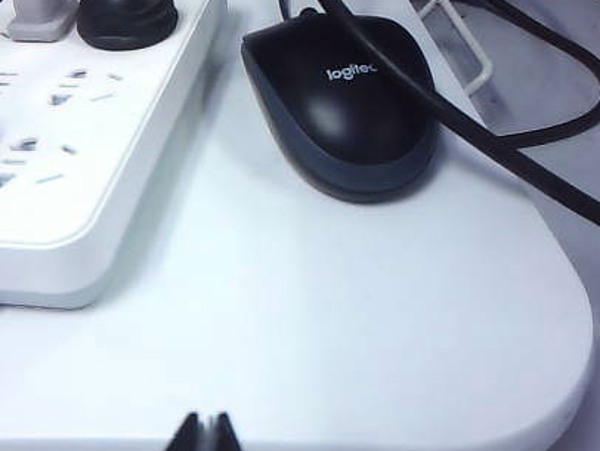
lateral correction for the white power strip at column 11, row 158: Left.
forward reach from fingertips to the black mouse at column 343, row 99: 13.0 centimetres.
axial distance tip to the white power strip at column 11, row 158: 10.2 centimetres.
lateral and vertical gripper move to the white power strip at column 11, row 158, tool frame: 6.8 centimetres to the left, 2.1 centimetres down.
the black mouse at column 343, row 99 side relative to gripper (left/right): Right.
